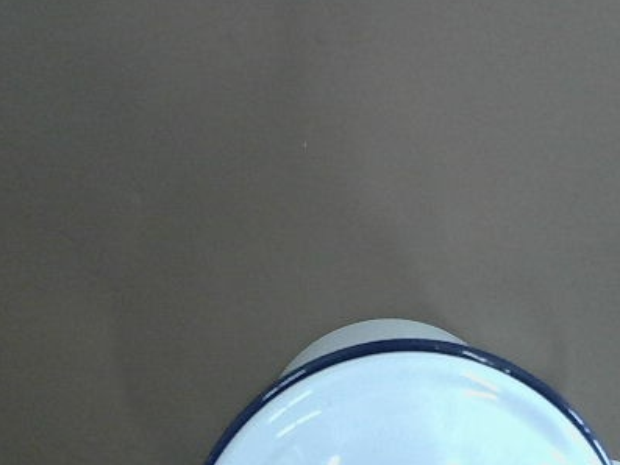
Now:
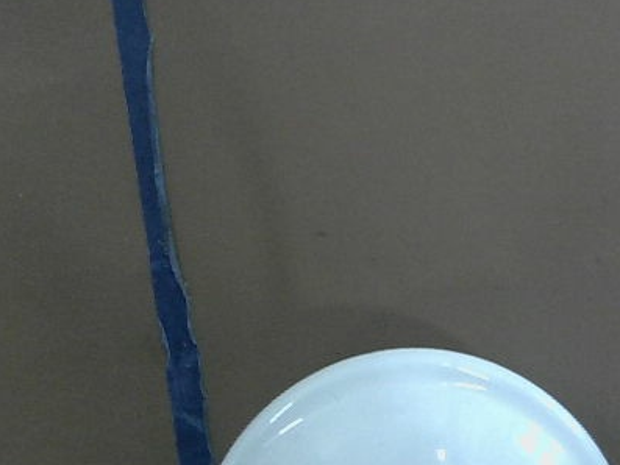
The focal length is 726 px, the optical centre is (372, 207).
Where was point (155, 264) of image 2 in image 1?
out of view
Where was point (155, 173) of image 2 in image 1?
out of view
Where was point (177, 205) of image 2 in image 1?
out of view
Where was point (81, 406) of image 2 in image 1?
out of view
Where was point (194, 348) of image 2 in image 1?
out of view
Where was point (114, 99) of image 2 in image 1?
out of view
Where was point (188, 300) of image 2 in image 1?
out of view
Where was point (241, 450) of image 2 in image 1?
out of view
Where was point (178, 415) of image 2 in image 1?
out of view
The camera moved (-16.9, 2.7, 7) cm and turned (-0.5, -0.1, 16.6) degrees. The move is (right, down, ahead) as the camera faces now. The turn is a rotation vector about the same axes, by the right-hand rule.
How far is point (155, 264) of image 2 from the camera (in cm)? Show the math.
Same point in image 1: out of view, so can't triangulate
Estimated depth ≈ 19.8 cm
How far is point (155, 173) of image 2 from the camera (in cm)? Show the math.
Same point in image 1: out of view, so can't triangulate
Estimated depth ≈ 19.9 cm
